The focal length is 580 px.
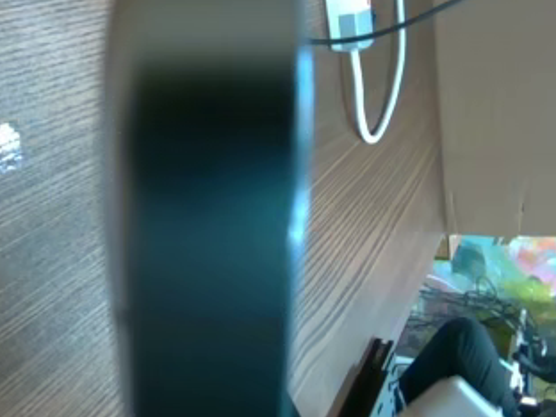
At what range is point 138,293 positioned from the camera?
4.6 cm

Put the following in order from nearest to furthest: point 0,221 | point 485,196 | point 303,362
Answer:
point 0,221 → point 303,362 → point 485,196

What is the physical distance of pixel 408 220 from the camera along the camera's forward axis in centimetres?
75.3

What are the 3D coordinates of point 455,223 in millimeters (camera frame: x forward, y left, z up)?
(946, -277, -23)

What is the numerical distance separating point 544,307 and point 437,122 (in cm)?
176.6

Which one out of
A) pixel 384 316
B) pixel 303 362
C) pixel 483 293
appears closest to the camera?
pixel 303 362

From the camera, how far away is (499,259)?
94.51 inches

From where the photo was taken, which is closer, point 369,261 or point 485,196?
point 369,261

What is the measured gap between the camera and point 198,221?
45 mm

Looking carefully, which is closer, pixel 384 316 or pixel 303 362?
pixel 303 362

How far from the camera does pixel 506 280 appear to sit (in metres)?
2.400

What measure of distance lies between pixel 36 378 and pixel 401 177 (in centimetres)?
55.4

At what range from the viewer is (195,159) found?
0.141ft

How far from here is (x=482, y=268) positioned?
2437 millimetres

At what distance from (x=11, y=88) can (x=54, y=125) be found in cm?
2.5

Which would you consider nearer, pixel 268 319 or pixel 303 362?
pixel 268 319

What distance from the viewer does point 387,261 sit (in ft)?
2.196

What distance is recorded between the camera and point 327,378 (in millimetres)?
515

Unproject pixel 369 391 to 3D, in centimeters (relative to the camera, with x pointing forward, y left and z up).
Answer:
(58.9, -8.9, -17.9)

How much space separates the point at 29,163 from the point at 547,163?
2.608 ft

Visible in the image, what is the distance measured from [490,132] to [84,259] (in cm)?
74.4

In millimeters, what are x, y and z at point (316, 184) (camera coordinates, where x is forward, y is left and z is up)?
(477, -30, 20)
